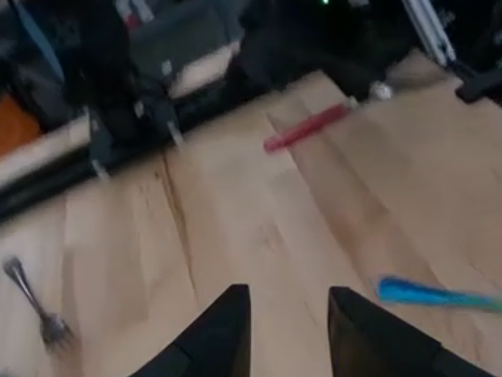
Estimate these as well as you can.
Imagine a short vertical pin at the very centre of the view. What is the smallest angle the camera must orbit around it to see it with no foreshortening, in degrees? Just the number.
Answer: 39
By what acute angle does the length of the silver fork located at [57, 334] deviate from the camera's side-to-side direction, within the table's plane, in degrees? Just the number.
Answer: 48
